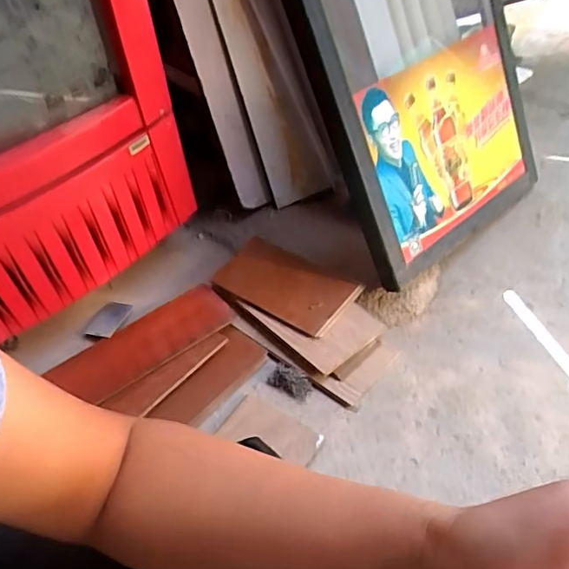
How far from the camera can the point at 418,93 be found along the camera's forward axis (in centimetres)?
107.4

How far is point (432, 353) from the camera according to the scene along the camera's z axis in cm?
102.9

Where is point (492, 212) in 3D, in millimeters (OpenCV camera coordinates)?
(472, -159, 1234)

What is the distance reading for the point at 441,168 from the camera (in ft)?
3.765

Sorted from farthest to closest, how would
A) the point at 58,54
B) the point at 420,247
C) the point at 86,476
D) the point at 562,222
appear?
the point at 562,222
the point at 420,247
the point at 58,54
the point at 86,476

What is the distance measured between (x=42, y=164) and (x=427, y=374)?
0.771m

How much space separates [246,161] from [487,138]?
1.829 feet

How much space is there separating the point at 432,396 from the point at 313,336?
247 mm

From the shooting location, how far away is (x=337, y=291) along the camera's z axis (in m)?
1.086

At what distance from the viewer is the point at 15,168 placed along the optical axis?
34.08 inches

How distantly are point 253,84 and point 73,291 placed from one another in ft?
1.984

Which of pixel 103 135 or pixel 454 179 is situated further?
pixel 454 179

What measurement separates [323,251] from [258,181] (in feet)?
0.998

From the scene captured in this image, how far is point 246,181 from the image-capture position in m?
1.359

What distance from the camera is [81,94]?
0.892 m

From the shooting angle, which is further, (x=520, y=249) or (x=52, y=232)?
(x=520, y=249)

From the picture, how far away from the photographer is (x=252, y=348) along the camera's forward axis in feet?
3.412

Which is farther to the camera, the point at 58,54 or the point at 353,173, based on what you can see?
the point at 353,173

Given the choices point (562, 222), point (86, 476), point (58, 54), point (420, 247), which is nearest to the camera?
point (86, 476)

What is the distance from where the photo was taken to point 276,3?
106.4 cm

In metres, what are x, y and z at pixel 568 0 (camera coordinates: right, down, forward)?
(1.128, -1.117, 2.243)

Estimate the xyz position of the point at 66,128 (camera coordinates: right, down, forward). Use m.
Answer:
(-0.366, -0.257, 0.901)

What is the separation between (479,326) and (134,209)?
720mm
